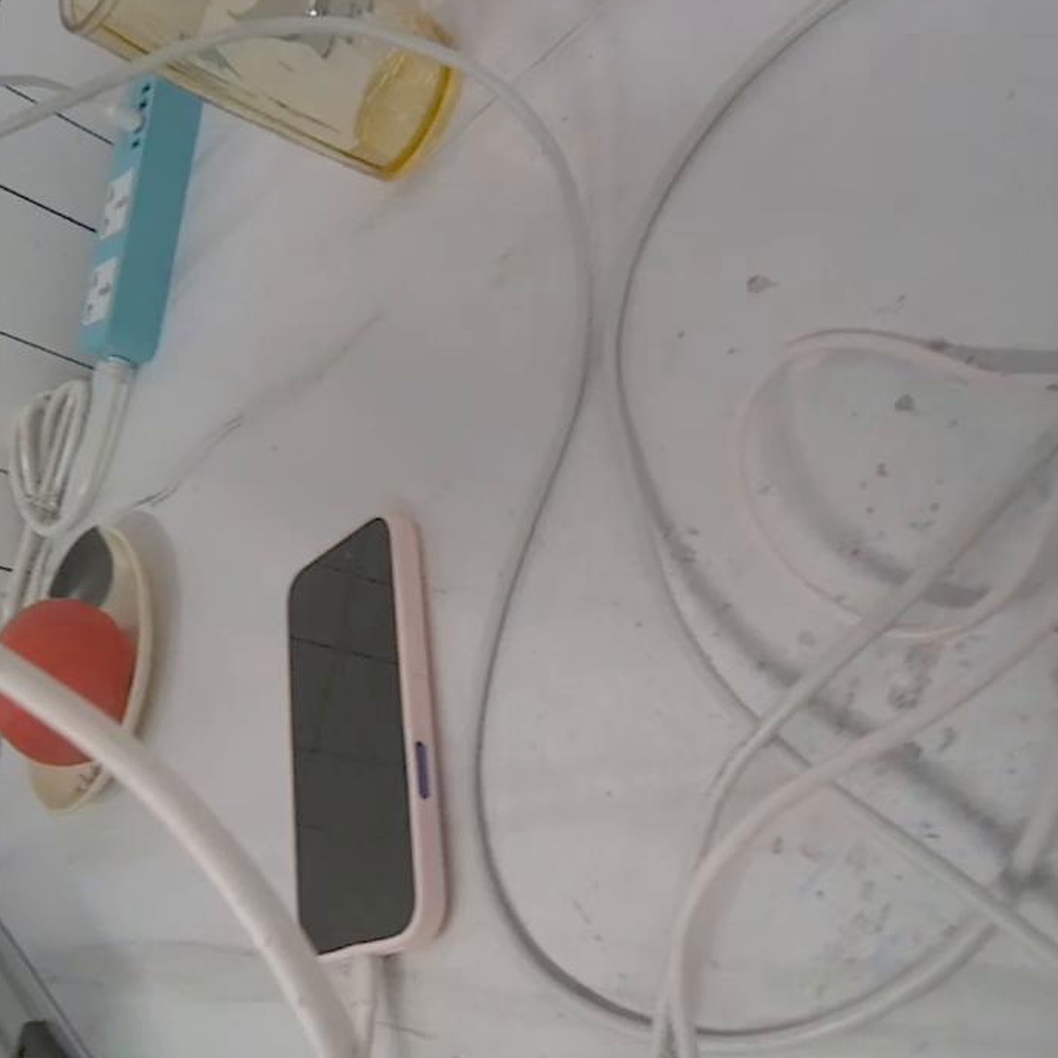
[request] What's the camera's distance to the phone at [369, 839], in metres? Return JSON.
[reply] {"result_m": 0.37}
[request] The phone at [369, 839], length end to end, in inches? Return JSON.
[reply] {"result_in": 6}
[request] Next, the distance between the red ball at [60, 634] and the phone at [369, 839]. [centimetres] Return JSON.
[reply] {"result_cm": 24}
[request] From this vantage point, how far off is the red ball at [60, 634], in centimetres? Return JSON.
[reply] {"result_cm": 53}
